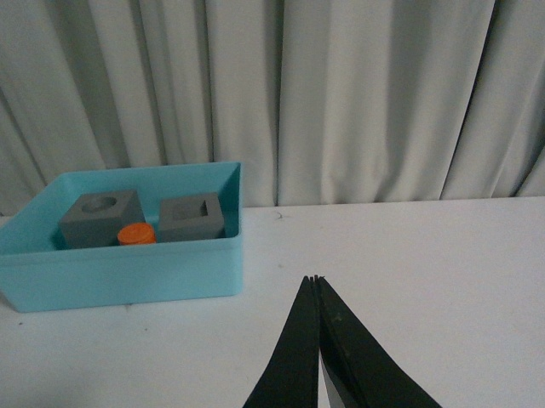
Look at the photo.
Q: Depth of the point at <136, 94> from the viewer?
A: ~53.0 centimetres.
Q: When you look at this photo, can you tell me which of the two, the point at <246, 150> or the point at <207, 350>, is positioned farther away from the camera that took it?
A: The point at <246, 150>.
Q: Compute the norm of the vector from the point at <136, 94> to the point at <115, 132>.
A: ~8.9 centimetres.
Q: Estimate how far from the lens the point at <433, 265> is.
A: ~50.2 centimetres.
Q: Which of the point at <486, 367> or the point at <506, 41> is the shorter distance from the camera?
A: The point at <486, 367>.
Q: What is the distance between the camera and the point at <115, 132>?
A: ~58.0 centimetres.
